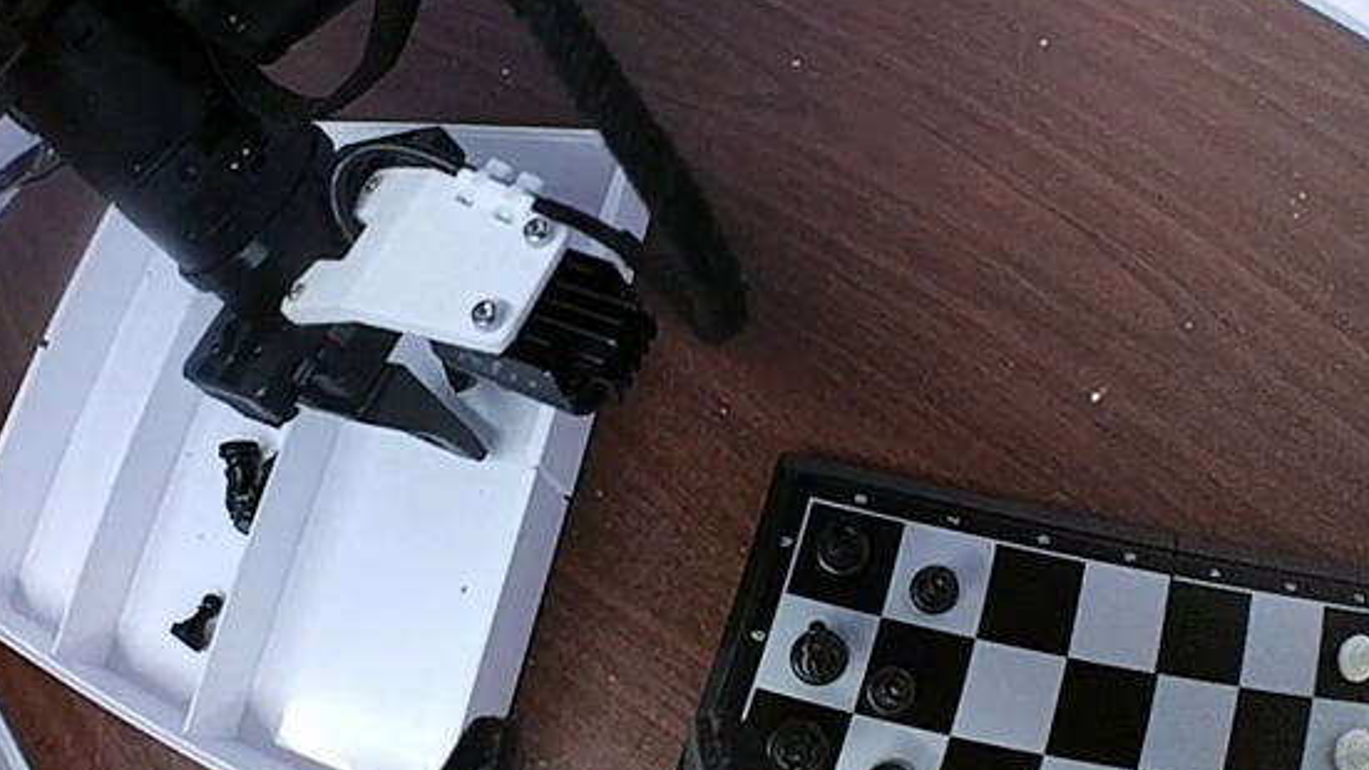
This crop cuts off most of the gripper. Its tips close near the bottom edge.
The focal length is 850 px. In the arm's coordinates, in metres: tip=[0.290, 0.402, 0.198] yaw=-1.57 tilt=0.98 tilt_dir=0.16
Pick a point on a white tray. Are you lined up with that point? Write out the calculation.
White tray: at (383, 589)
Going straight down, the gripper lands at: (737, 759)
Offset right in the image ≈ -0.126 m
Offset up in the image ≈ 0.063 m
Image right, in the arm's axes = (cos(yaw), sin(yaw)) = (cos(-1.57), sin(-1.57)) = (0.001, -1.000)
Image up, in the arm's axes = (-sin(yaw), cos(yaw)) = (1.000, 0.001)
Move = offset right * image right + offset up * image up = -0.126 * (0.001, -1.000) + 0.063 * (1.000, 0.001) = (0.063, 0.126) m
Target = tip + move = (0.290, 0.402) + (0.063, 0.126) = (0.353, 0.528) m
Distance to move = sqrt(0.063^2 + 0.126^2) = 0.141 m
Lined up (within 0.02 m)? 0.141 >= 0.02, so no
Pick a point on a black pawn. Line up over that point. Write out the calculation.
Black pawn: at (818, 656)
Going straight down, the gripper lands at: (737, 759)
Offset right in the image ≈ 0.028 m
Offset up in the image ≈ 0.030 m
Image right, in the arm's axes = (cos(yaw), sin(yaw)) = (cos(-1.57), sin(-1.57)) = (0.001, -1.000)
Image up, in the arm's axes = (-sin(yaw), cos(yaw)) = (1.000, 0.001)
Move = offset right * image right + offset up * image up = 0.028 * (0.001, -1.000) + 0.030 * (1.000, 0.001) = (0.030, -0.028) m
Target = tip + move = (0.290, 0.402) + (0.030, -0.028) = (0.320, 0.374) m
Distance to move = sqrt(0.030^2 + (-0.028)^2) = 0.041 m
Lined up before moving (within 0.02 m)? 0.041 >= 0.02, so no
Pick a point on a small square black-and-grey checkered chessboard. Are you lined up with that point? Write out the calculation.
Small square black-and-grey checkered chessboard: at (1129, 714)
Going straight down, the gripper lands at: (737, 759)
Offset right in the image ≈ 0.126 m
Offset up in the image ≈ -0.005 m (as if seen from straight overhead; perspective puts the point's pixel above the landing spot)
Image right, in the arm's axes = (cos(yaw), sin(yaw)) = (cos(-1.57), sin(-1.57)) = (0.001, -1.000)
Image up, in the arm's axes = (-sin(yaw), cos(yaw)) = (1.000, 0.001)
Move = offset right * image right + offset up * image up = 0.126 * (0.001, -1.000) + (-0.005) * (1.000, 0.001) = (-0.005, -0.126) m
Target = tip + move = (0.290, 0.402) + (-0.005, -0.126) = (0.285, 0.276) m
Distance to move = sqrt((-0.005)^2 + (-0.126)^2) = 0.126 m
Lined up (within 0.02 m)? 0.126 >= 0.02, so no
